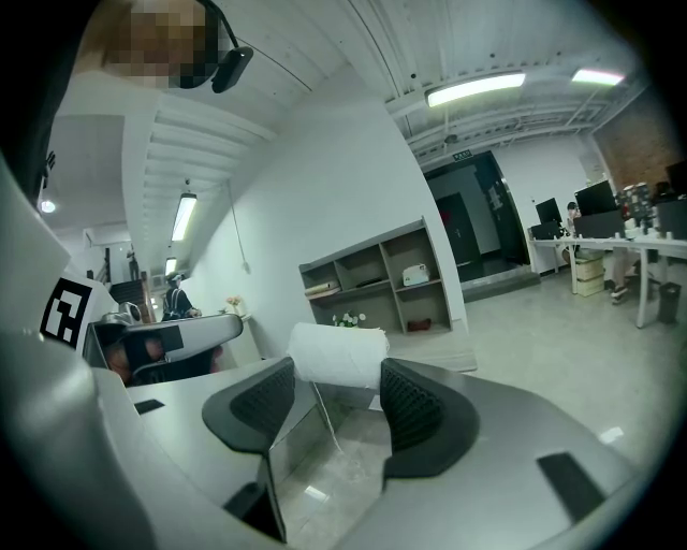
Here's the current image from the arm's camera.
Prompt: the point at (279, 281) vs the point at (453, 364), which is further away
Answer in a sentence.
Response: Between the point at (279, 281) and the point at (453, 364), the more distant from the lens is the point at (279, 281).

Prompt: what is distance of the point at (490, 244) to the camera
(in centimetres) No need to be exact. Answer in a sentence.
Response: The point at (490, 244) has a depth from the camera of 285 centimeters.

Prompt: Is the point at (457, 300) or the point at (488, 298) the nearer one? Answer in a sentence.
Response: Between the point at (488, 298) and the point at (457, 300), the nearer to the camera turns out to be the point at (457, 300).

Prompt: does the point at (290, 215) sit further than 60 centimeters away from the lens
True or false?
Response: True

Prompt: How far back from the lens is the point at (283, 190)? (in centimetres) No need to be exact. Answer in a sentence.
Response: In camera coordinates, the point at (283, 190) has a depth of 123 centimeters.

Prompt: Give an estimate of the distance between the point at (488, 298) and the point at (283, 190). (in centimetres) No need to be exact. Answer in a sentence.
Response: A string stretched from the point at (488, 298) to the point at (283, 190) would measure 339 centimeters.

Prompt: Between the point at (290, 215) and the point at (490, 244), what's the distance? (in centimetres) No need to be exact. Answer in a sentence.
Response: The distance of the point at (290, 215) from the point at (490, 244) is about 412 centimeters.

